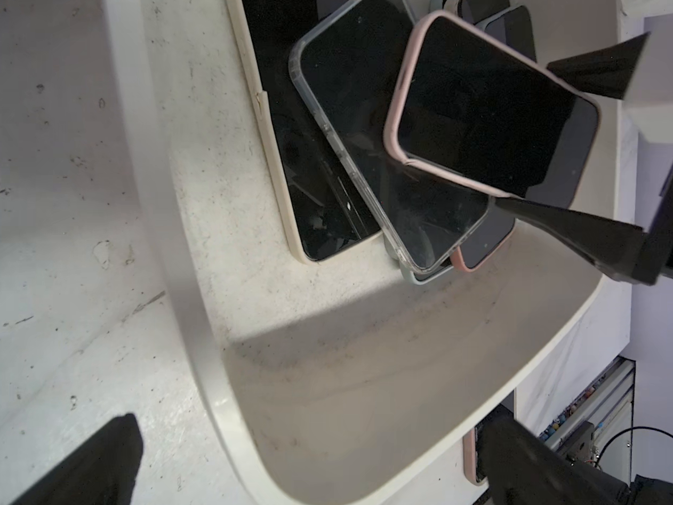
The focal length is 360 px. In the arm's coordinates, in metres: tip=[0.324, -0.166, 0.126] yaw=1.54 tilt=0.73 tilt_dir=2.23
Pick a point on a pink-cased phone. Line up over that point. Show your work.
Pink-cased phone: at (395, 151)
Where the gripper would land: (197, 333)
Offset right in the image ≈ 0.100 m
Offset up in the image ≈ 0.092 m
Image right, in the arm's axes = (cos(yaw), sin(yaw)) = (cos(1.54), sin(1.54)) = (0.031, 1.000)
Image up, in the arm's axes = (-sin(yaw), cos(yaw)) = (-1.000, 0.031)
Move = offset right × image right + offset up × image up = 0.100 × (0.031, 1.000) + 0.092 × (-1.000, 0.031) = (-0.089, 0.103) m
Target = tip + move = (0.324, -0.166) + (-0.089, 0.103) = (0.235, -0.063) m
Length of the move = √((-0.089)² + 0.103²) = 0.136 m
Lined up before moving (within 0.02 m)? 0.136 ≥ 0.02, so no
